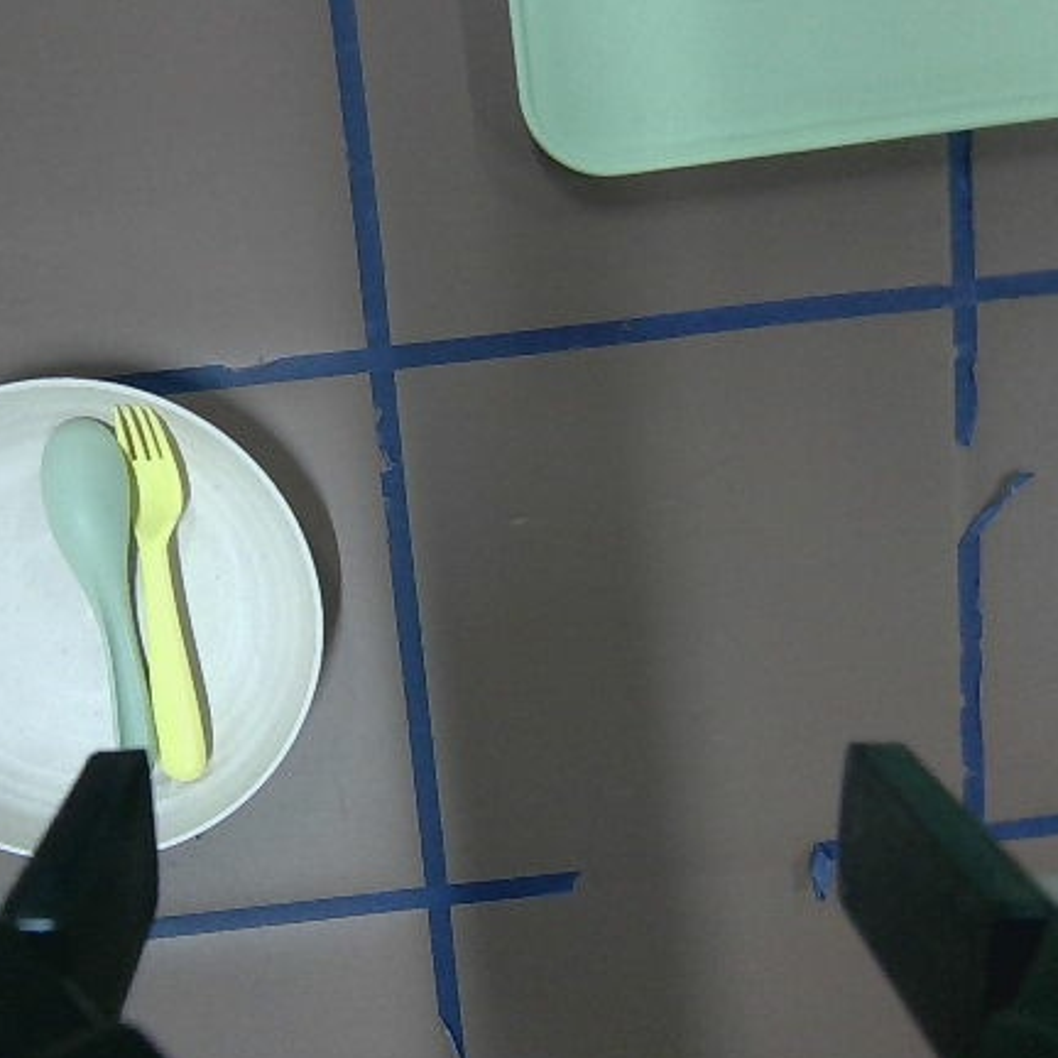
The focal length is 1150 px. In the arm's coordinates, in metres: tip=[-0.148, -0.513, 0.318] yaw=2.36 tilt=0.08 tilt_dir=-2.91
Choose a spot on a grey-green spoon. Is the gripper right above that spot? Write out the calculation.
Grey-green spoon: pixel (84, 461)
Going straight down, the gripper lands at: (426, 485)
Gap right in the image ≈ -0.135 m
Gap up in the image ≈ 0.014 m
Image right, in the arm's axes = (cos(yaw), sin(yaw)) = (cos(2.36), sin(2.36)) = (-0.710, 0.704)
Image up, in the arm's axes = (-sin(yaw), cos(yaw)) = (-0.704, -0.710)
Move = gap right · image right + gap up · image up = -0.135 · (-0.710, 0.704) + 0.014 · (-0.704, -0.710) = (0.086, -0.105) m
Target = tip + move = (-0.148, -0.513) + (0.086, -0.105) = (-0.062, -0.618) m
Length of the move = √(0.086² + (-0.105)²) = 0.136 m
Lined up (within 0.02 m)? 0.136 ≥ 0.02, so no
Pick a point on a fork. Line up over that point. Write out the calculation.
Fork: pixel (143, 437)
Going straight down, the gripper lands at: (426, 485)
Gap right in the image ≈ -0.112 m
Gap up in the image ≈ 0.023 m
Image right, in the arm's axes = (cos(yaw), sin(yaw)) = (cos(2.36), sin(2.36)) = (-0.710, 0.704)
Image up, in the arm's axes = (-sin(yaw), cos(yaw)) = (-0.704, -0.710)
Move = gap right · image right + gap up · image up = -0.112 · (-0.710, 0.704) + 0.023 · (-0.704, -0.710) = (0.063, -0.095) m
Target = tip + move = (-0.148, -0.513) + (0.063, -0.095) = (-0.085, -0.608) m
Length of the move = √(0.063² + (-0.095)²) = 0.114 m
Lined up already (within 0.02 m)? 0.114 ≥ 0.02, so no
